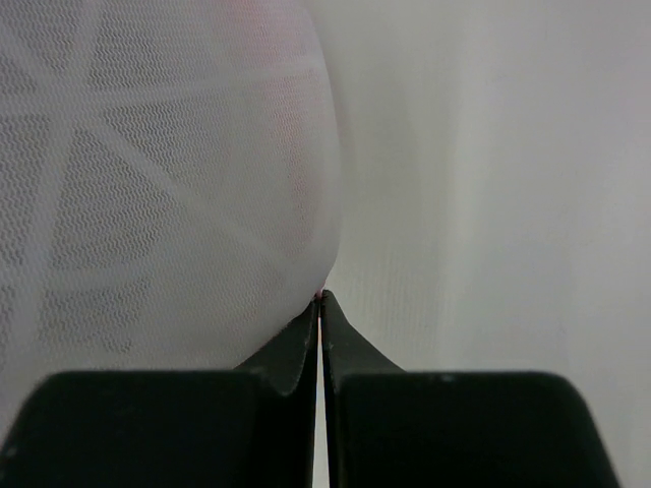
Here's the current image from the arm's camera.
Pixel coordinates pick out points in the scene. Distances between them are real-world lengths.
the point at 265,209 ↔ the point at 494,209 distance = 14 centimeters
measured depth of the point at 142,325 = 14 centimeters
the point at 381,328 depth estimate = 22 centimeters
